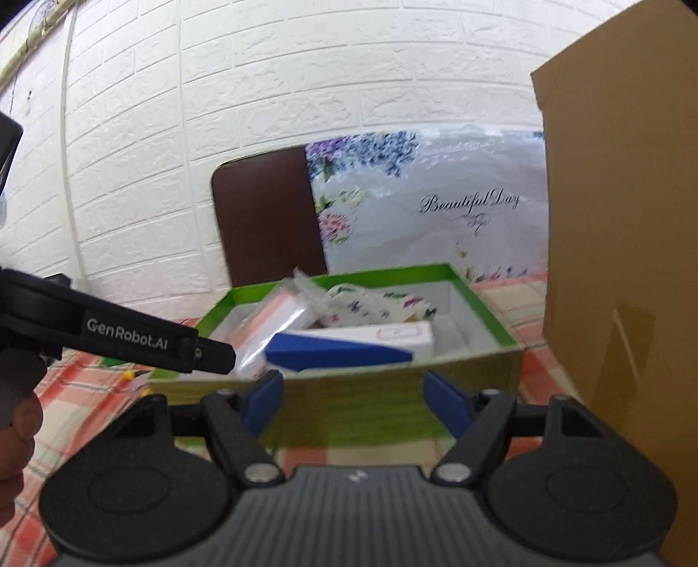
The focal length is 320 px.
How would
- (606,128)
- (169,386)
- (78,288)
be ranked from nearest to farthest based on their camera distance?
1. (606,128)
2. (169,386)
3. (78,288)

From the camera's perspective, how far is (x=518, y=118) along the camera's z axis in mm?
441

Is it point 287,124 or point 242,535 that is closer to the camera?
point 242,535

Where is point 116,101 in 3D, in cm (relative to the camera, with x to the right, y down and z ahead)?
(-46.3, -38.4, 40.0)

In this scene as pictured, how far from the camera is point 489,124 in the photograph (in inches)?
17.60

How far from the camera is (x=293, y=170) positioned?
17.93 inches

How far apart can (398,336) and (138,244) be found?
1.783 ft

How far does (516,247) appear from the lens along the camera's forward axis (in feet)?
1.613

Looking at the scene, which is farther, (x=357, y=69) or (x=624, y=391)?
(x=357, y=69)

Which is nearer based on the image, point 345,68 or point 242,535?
point 242,535

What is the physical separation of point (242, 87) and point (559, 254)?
50.8 centimetres

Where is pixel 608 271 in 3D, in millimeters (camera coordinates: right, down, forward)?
(169, -20, 171)

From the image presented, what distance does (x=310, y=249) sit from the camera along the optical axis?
1.619 ft

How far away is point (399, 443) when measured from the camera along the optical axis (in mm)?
219

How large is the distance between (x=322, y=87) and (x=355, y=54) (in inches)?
3.13

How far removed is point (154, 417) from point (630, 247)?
0.775ft

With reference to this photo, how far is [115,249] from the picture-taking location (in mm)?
504

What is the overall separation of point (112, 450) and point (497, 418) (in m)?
0.095

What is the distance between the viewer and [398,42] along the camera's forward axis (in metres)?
0.399

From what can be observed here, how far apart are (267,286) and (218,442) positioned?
338 millimetres

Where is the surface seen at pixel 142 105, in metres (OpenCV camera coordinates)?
(-0.392, -0.358, 0.412)

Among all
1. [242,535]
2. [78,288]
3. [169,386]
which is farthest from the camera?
[78,288]

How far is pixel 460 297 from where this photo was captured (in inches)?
13.30
